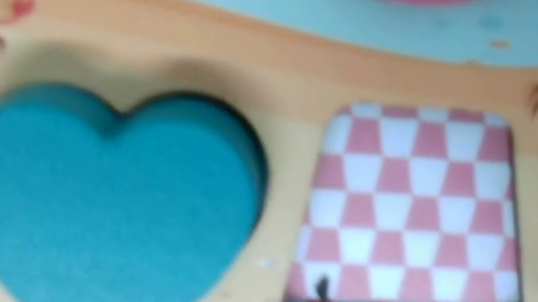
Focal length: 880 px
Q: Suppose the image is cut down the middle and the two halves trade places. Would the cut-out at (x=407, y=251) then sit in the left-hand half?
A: yes
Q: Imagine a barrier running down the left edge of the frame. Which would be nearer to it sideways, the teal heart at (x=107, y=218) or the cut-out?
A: the teal heart
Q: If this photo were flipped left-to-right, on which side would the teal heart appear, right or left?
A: right
